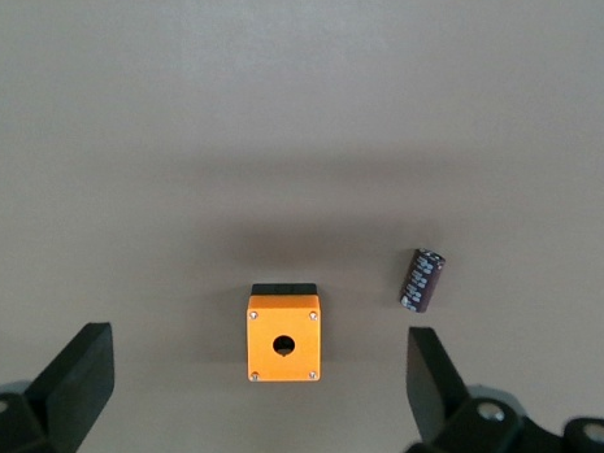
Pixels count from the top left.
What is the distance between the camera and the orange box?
50.0 centimetres
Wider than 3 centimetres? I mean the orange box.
Yes
